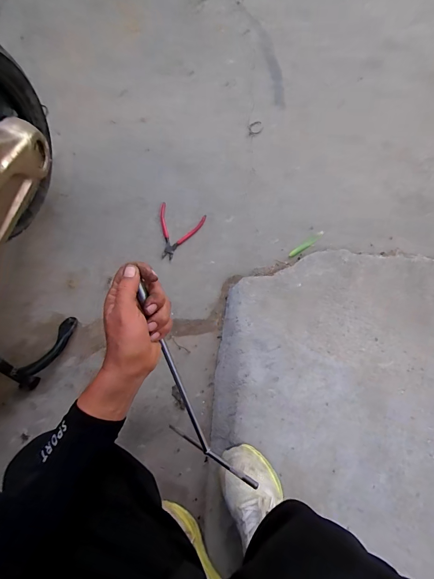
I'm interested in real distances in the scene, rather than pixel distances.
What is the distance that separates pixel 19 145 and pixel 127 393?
0.459 m

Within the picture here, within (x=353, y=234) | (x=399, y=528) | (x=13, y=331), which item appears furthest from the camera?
(x=353, y=234)

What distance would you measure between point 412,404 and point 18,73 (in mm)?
1037

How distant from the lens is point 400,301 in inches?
28.00

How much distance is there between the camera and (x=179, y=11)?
0.917m

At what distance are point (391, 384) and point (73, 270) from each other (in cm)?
76.1

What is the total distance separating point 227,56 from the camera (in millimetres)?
898

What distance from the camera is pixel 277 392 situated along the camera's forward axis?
657 millimetres

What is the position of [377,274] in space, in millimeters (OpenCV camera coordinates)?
(374, -35, 735)

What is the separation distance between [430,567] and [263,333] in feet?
1.702

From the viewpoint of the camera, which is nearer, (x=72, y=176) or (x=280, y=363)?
(x=280, y=363)

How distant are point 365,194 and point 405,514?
71.0 centimetres

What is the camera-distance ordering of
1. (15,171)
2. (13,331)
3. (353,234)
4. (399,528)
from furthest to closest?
1. (353,234)
2. (13,331)
3. (399,528)
4. (15,171)

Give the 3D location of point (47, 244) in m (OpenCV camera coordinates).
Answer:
(-0.407, -0.108, 0.761)

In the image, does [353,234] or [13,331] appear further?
[353,234]

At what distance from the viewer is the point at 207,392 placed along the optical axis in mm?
720

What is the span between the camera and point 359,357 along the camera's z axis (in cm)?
66.8

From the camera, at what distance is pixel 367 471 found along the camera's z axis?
62.3 cm

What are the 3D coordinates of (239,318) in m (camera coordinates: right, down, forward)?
(0.051, 0.065, 0.715)

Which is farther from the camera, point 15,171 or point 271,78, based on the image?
point 271,78

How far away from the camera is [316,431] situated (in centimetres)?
63.5

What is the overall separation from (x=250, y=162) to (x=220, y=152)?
0.276ft

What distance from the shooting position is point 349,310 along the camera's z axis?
0.708m
